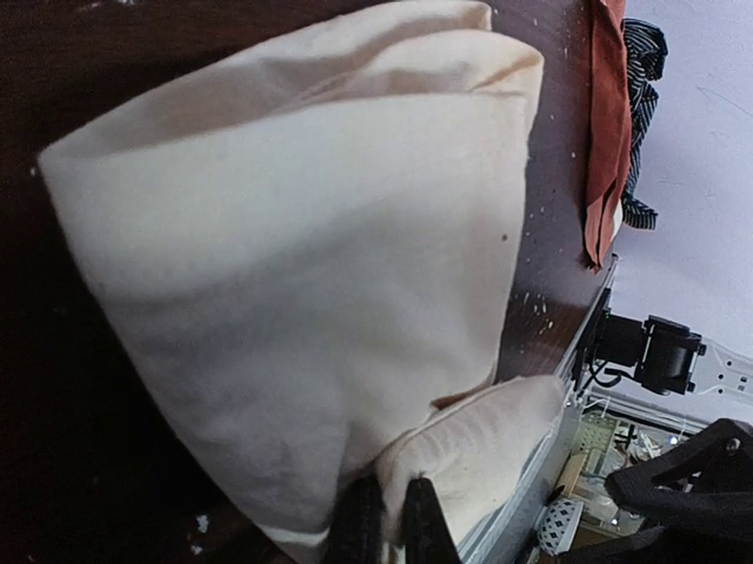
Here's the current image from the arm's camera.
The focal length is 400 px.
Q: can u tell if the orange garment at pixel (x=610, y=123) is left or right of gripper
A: right
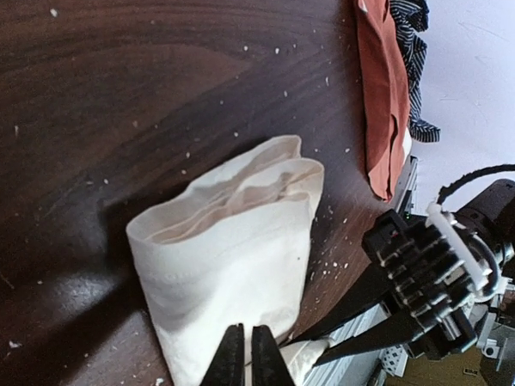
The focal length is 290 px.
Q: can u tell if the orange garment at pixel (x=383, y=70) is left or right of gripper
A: right
